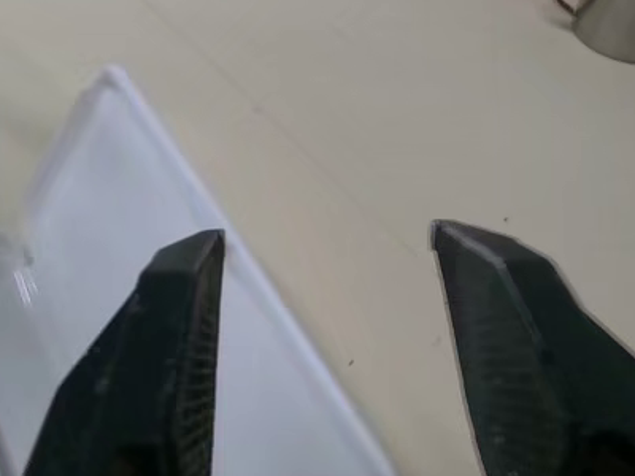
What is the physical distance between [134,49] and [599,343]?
0.398 m

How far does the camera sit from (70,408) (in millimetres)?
63

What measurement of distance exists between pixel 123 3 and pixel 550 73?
308 millimetres

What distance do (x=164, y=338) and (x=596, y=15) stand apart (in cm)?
45.8

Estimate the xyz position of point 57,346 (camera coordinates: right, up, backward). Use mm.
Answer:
(-109, -45, -260)

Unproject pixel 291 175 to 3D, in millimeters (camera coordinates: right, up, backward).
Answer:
(-15, 35, -346)

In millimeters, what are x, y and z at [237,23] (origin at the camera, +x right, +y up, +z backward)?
(-58, 156, -441)

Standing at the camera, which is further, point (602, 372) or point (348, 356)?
point (348, 356)

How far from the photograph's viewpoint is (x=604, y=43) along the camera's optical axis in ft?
1.446

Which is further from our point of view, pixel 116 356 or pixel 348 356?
pixel 348 356

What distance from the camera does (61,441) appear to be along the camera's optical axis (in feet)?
0.198

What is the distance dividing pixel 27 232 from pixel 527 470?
275 mm

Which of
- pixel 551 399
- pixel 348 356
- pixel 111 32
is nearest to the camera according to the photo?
pixel 551 399

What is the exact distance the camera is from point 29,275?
0.281 metres

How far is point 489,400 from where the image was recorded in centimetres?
8.0

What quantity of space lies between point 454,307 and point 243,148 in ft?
0.905

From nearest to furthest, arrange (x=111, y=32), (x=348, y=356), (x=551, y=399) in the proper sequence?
(x=551, y=399) < (x=348, y=356) < (x=111, y=32)

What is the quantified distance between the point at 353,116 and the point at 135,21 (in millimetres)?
180

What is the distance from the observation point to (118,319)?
0.236ft

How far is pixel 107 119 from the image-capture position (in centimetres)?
24.2

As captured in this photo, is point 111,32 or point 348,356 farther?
point 111,32

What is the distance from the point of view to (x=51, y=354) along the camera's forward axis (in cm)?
26.0

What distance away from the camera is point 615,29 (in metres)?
0.435
